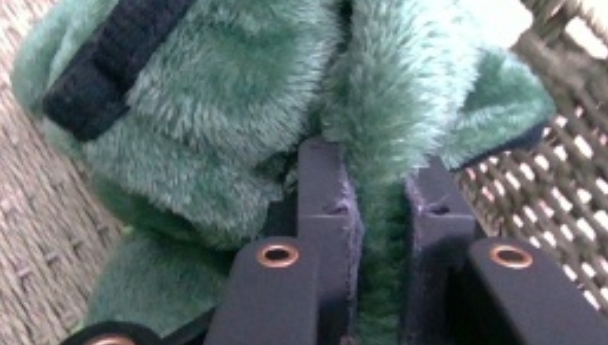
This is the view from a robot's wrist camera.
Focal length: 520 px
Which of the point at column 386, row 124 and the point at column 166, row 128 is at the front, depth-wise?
point at column 386, row 124
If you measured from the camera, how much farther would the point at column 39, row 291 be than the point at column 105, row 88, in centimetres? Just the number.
8.2
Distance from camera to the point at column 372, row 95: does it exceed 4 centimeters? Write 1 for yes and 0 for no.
1
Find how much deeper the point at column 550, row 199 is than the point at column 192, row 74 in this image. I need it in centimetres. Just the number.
8.2
